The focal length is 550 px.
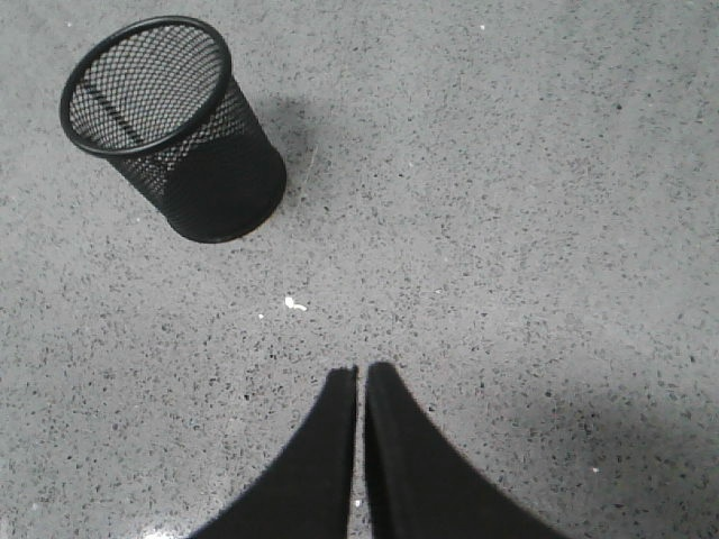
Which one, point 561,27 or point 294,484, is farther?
point 561,27

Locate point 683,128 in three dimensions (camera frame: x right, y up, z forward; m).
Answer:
(0.179, 0.072, 0.311)

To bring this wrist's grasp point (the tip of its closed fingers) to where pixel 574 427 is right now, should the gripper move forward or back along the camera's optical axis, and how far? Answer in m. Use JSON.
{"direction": "forward", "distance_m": 0.136}

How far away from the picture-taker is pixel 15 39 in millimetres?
470

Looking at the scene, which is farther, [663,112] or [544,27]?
[544,27]

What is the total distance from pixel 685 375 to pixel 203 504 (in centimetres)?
23.5

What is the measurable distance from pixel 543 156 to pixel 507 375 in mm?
132

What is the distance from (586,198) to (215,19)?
31.1 cm

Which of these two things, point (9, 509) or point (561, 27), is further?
point (561, 27)

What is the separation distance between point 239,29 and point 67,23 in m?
0.16

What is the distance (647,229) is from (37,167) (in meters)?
0.40

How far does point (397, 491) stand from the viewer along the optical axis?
70 mm

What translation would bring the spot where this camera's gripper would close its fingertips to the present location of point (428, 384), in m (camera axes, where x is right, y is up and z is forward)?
(0.032, -0.031, 0.157)

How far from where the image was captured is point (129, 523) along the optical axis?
272 millimetres

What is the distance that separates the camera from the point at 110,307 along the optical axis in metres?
0.33

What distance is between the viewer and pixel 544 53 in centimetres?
35.4

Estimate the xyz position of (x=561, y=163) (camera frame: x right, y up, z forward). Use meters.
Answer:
(0.113, 0.054, 0.316)

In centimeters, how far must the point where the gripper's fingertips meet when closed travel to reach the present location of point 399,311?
17.8

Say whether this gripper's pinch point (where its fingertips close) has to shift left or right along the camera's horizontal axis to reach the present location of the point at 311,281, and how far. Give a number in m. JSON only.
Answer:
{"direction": "left", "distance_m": 0.030}

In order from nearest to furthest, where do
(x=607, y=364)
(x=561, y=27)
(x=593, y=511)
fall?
(x=593, y=511), (x=607, y=364), (x=561, y=27)

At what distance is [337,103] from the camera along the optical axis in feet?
1.21

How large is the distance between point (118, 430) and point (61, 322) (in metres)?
0.08

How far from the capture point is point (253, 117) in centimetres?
30.6

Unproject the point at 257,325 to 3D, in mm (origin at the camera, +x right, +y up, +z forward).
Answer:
(-59, -37, 306)

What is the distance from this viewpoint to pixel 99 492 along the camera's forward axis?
281mm

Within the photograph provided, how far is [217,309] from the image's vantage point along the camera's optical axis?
1.035 ft

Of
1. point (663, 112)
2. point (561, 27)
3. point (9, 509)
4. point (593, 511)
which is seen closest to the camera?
point (593, 511)
